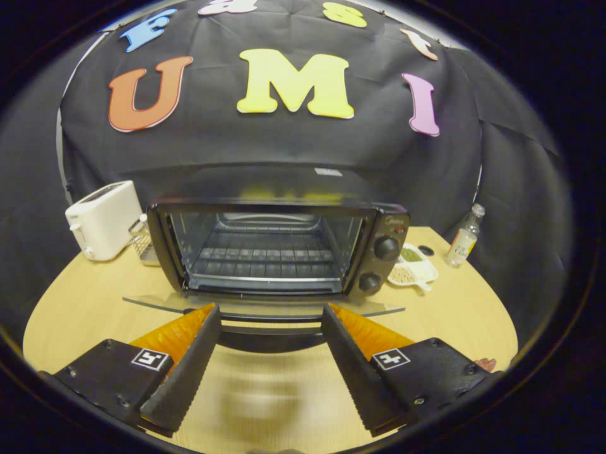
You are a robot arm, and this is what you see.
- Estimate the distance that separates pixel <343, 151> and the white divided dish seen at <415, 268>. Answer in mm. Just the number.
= 445
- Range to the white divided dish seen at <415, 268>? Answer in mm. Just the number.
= 416
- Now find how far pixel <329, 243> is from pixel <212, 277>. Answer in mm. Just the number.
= 240
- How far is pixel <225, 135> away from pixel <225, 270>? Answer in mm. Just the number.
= 460
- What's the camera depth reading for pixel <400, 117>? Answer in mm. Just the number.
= 564
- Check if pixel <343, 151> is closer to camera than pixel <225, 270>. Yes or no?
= no
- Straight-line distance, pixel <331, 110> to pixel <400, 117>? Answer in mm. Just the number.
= 270
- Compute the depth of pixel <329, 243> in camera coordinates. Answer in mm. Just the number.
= 417
